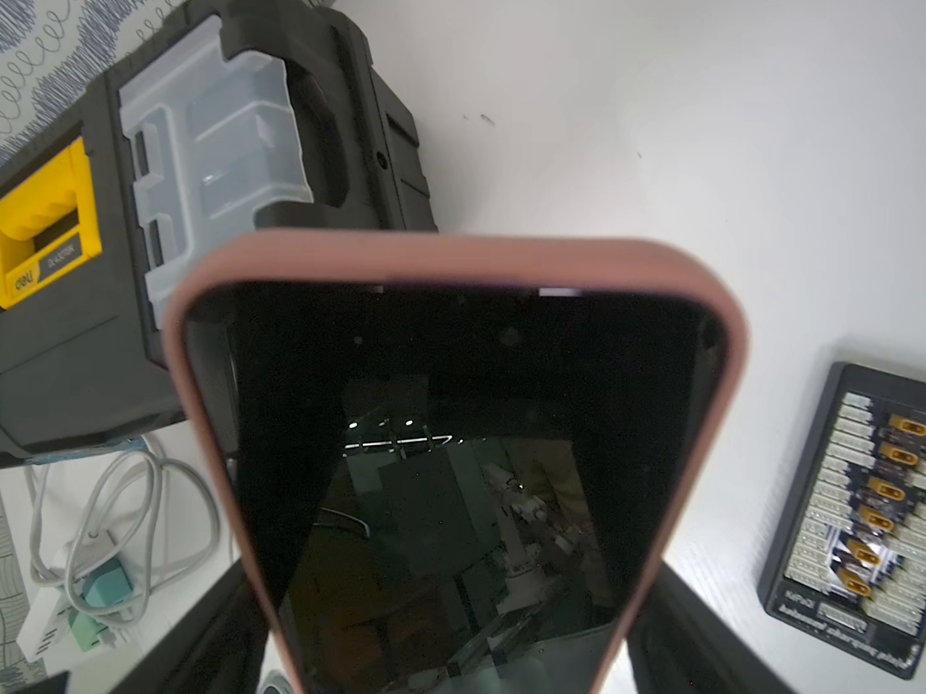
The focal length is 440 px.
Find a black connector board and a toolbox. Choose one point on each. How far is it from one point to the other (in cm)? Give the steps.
Black connector board: pixel (901, 448), depth ≈ 23.2 cm
Toolbox: pixel (244, 128), depth ≈ 20.5 cm
Difference in the image plane ≈ 36.4 cm
Depth difference = 23.2 - 20.5 = 2.7 cm
Straight-line distance = sqrt(difference in the image plane^2 + depth difference^2) = sqrt(36.4^2 + 2.7^2) = 36.5 cm
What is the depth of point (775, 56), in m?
0.27
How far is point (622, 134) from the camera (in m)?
0.31
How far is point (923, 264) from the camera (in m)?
0.24
